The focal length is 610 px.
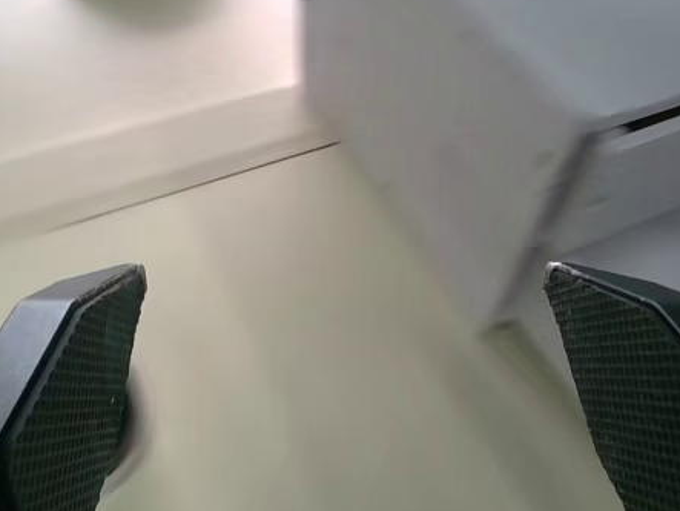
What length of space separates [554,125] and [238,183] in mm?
182

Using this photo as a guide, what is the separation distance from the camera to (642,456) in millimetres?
80

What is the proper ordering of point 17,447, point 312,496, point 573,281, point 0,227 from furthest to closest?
point 0,227
point 312,496
point 573,281
point 17,447

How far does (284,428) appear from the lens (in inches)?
9.29

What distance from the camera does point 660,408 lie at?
7.6 cm

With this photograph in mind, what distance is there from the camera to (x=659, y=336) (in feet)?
0.25

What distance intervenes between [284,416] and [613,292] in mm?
174

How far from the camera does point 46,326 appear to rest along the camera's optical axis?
0.07 metres

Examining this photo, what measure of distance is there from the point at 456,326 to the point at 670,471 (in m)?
0.19

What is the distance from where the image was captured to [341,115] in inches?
12.47

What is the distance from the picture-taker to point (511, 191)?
7.96 inches

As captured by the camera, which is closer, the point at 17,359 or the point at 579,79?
the point at 17,359

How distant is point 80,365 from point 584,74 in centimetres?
16.7

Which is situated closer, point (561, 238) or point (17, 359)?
point (17, 359)

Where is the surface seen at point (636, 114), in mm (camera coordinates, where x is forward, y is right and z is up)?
(176, 84, 41)

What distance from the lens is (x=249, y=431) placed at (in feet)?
0.77

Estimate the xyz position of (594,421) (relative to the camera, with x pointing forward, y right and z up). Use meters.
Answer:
(0.092, 0.037, -0.024)

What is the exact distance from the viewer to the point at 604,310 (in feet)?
0.29

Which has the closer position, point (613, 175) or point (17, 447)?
point (17, 447)

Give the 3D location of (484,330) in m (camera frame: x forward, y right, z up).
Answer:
(0.260, 0.060, -0.031)

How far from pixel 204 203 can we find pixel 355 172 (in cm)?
8.1

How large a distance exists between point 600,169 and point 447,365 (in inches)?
4.11

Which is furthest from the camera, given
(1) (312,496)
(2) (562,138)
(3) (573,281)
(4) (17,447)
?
(1) (312,496)
